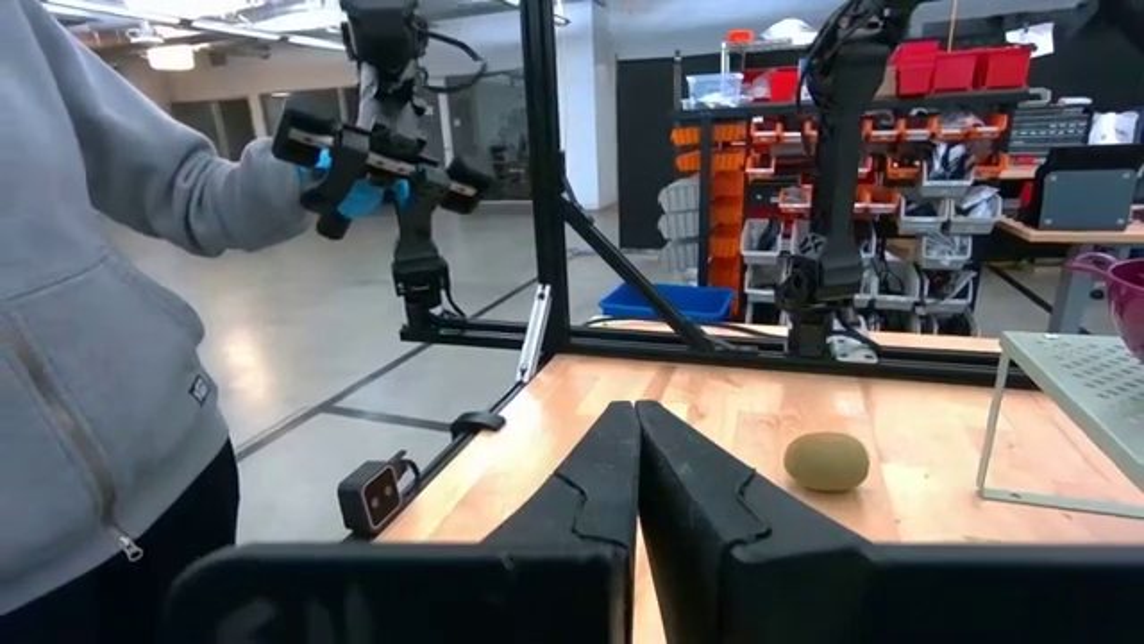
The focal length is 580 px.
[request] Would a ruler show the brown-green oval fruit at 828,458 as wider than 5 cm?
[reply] yes
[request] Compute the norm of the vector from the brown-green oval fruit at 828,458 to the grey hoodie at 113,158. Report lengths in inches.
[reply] ~27 in
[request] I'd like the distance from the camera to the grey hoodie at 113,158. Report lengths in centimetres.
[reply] Maybe 51 cm.
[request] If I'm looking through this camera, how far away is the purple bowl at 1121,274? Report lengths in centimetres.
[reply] It's about 36 cm away.
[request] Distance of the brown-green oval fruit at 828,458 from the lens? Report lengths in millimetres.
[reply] Close to 508 mm.
